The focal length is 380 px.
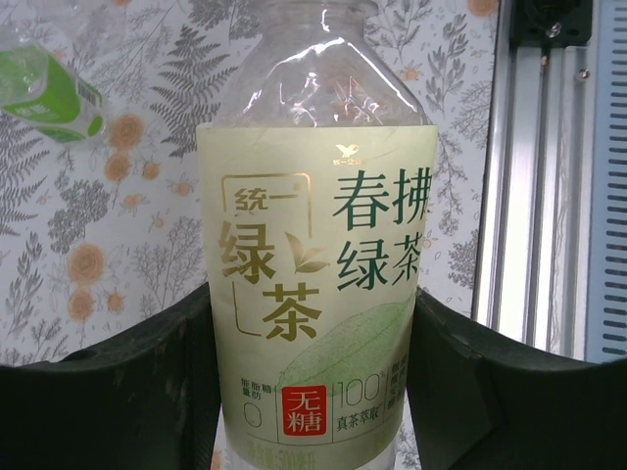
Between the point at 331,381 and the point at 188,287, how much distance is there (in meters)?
0.301

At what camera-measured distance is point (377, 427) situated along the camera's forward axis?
0.363 ft

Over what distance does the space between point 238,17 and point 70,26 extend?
208 millimetres

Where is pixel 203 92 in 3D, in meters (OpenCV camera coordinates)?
(-0.114, -0.154, 0.410)

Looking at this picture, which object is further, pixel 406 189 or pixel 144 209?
pixel 144 209

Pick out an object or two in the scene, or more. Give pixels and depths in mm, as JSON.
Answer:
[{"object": "pale yellow-green labelled bottle", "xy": [313, 225], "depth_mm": 87}]

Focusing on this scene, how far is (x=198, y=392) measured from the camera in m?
0.105

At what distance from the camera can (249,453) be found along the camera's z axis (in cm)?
11.3

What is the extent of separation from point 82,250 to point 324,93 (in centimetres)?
39.1

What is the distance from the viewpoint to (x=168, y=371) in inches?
3.35

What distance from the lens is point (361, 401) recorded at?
10.4 centimetres

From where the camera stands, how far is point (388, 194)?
89mm

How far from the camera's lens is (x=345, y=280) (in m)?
0.092

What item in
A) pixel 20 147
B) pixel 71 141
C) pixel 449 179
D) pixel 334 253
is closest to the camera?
pixel 334 253

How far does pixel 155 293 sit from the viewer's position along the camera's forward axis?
1.237 feet

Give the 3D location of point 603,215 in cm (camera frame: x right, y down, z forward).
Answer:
(25.9, -1.8, 33.5)

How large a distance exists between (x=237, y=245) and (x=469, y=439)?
0.062 metres
